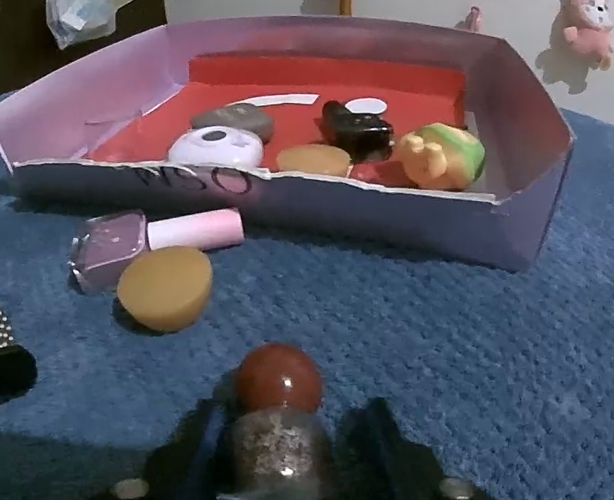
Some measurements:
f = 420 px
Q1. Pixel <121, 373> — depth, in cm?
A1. 13.7 cm

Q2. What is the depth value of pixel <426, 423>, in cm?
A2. 12.1 cm

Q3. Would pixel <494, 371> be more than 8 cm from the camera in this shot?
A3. Yes

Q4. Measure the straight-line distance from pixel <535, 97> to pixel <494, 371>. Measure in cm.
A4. 14.7 cm

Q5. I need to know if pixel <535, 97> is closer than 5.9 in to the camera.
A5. No

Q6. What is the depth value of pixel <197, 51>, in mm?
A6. 371 mm

